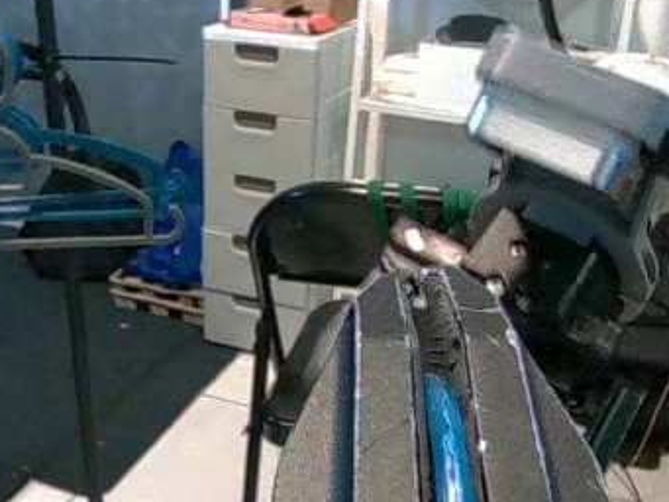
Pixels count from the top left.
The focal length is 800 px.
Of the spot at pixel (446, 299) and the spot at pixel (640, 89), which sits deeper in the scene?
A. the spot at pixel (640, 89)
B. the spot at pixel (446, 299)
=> A.
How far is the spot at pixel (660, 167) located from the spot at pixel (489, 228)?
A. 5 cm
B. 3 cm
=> A.
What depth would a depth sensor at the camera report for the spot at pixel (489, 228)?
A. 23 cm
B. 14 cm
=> A.
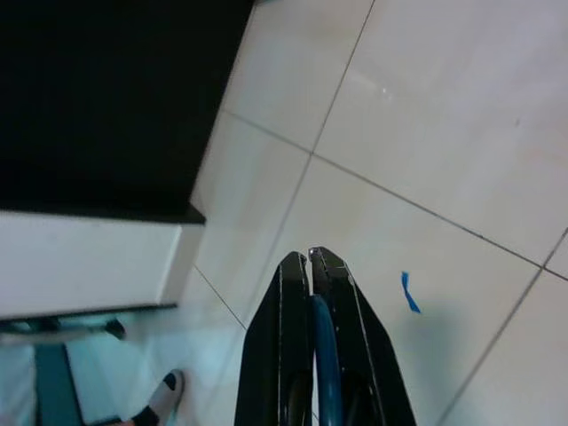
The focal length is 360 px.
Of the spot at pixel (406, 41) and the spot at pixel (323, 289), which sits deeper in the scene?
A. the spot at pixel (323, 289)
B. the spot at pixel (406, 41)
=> B.
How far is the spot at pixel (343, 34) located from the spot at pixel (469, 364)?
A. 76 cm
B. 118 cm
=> A.
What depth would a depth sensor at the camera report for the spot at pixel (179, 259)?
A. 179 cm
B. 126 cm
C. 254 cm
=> B.
